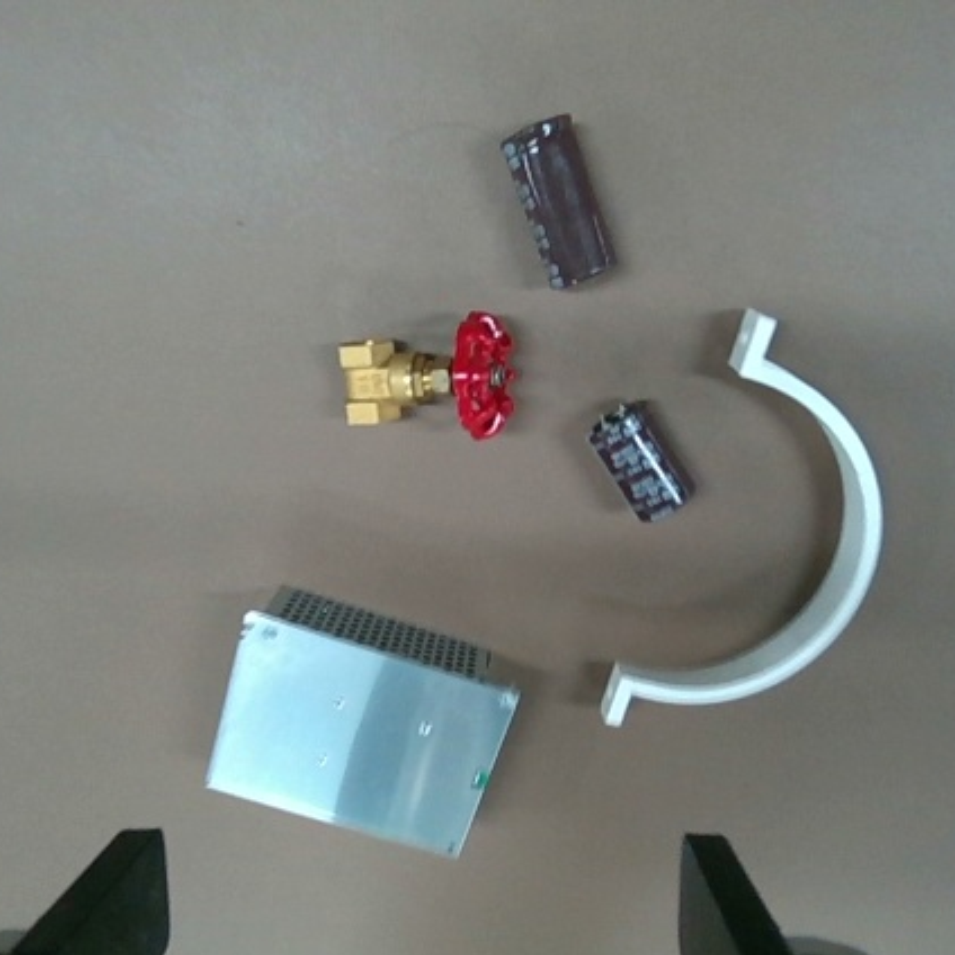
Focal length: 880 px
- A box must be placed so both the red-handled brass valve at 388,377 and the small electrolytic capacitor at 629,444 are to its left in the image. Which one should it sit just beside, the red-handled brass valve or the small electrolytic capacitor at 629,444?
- the small electrolytic capacitor
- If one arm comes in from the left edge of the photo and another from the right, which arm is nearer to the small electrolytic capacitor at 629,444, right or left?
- right
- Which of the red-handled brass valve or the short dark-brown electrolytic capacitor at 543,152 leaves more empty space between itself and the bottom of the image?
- the short dark-brown electrolytic capacitor
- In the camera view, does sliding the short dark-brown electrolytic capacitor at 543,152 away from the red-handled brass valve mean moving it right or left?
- right
